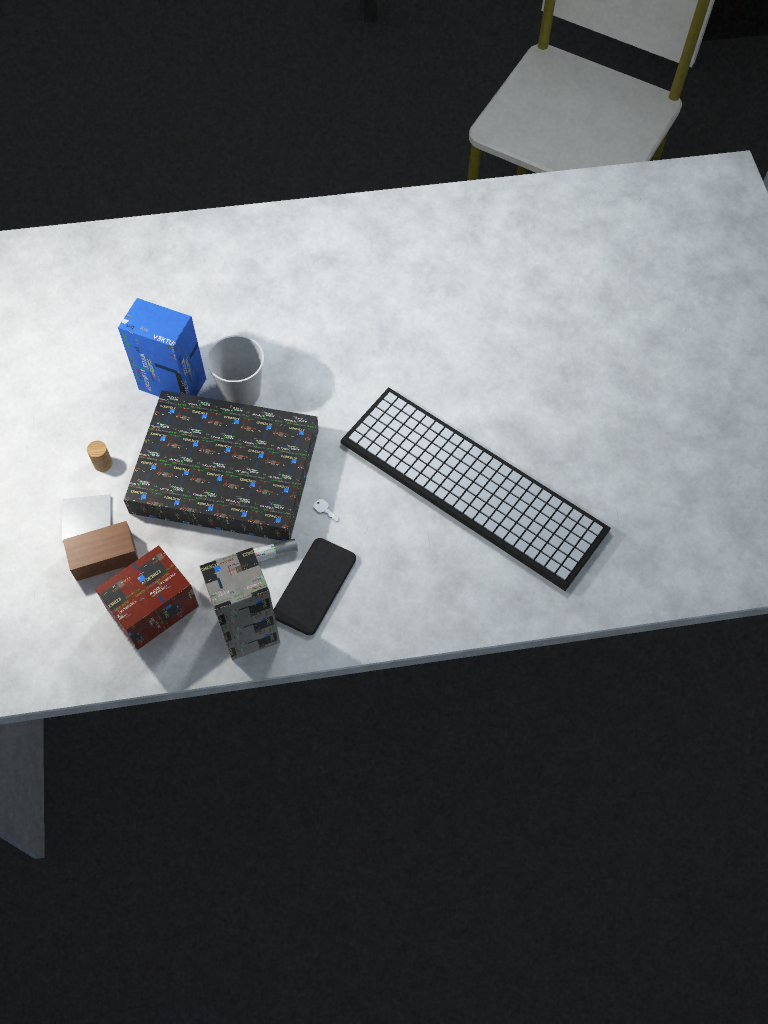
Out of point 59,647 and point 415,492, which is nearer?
point 59,647

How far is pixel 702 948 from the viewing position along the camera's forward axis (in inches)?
88.75

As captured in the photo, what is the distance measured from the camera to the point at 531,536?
1648 mm

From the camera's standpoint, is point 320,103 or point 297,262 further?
point 320,103

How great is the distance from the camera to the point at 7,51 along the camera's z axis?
3494 millimetres

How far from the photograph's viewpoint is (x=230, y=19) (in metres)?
3.58

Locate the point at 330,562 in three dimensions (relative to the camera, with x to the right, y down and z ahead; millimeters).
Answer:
(-82, 77, 1633)

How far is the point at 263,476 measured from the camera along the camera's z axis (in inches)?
65.31

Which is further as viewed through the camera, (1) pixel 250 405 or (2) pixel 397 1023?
(2) pixel 397 1023

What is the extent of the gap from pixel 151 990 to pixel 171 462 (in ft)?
3.95

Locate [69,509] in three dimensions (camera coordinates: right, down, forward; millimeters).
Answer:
(-494, -4, 1671)

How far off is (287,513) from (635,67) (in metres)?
2.56

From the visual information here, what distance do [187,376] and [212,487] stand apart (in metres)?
0.20

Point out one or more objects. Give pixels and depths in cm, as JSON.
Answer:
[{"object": "tile", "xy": [85, 514], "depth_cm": 166.7}]

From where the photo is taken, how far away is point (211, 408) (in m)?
1.72

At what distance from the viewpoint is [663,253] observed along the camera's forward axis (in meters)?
1.94

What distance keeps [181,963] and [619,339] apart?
5.068ft

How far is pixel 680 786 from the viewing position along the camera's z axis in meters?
2.41
